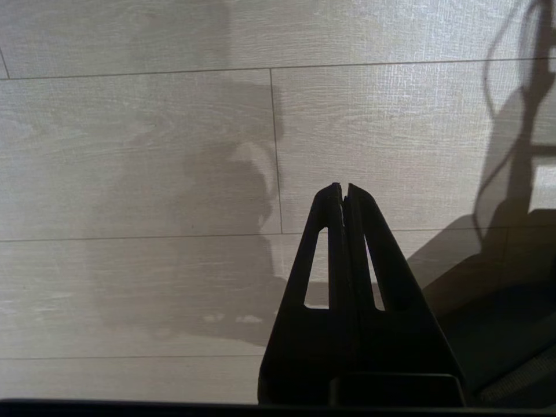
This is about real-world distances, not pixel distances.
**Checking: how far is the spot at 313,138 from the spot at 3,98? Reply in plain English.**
Straight-line distance, the spot at 313,138 to the spot at 3,98: 0.350 meters.

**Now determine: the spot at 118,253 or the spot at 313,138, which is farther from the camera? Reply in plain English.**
Given the spot at 118,253 and the spot at 313,138, the farther one from the lens is the spot at 118,253.

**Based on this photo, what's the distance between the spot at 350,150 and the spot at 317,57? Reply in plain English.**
From the spot at 350,150 to the spot at 317,57 it is 0.106 meters.

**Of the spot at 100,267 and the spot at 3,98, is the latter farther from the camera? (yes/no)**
no

